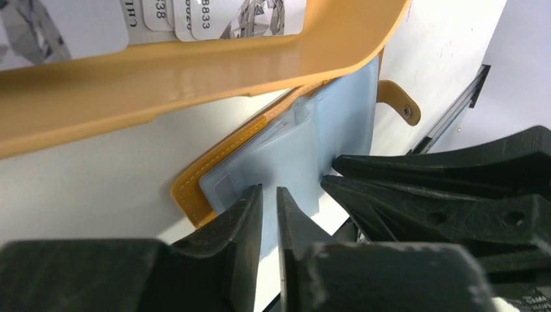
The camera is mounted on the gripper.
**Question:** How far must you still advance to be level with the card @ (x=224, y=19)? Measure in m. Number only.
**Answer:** 0.015

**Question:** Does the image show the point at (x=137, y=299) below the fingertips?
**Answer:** yes

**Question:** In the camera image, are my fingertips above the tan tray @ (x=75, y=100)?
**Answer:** no

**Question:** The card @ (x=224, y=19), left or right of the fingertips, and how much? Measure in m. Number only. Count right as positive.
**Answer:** -0.014

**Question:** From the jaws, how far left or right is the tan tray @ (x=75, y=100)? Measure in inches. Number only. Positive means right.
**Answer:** -1.4

